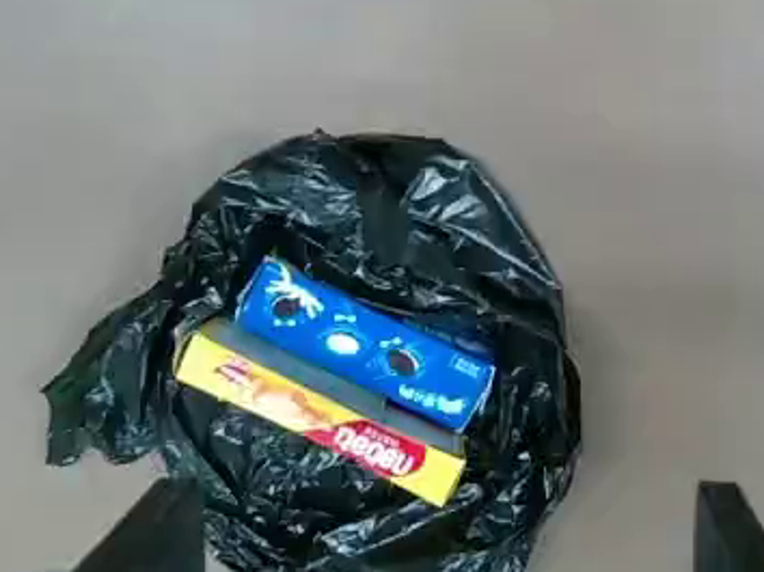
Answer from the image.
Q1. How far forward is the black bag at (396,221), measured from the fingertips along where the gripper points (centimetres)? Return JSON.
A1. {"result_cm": 36.5}

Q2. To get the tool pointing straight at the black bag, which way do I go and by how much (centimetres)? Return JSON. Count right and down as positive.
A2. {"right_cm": -6.1, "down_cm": -0.6}

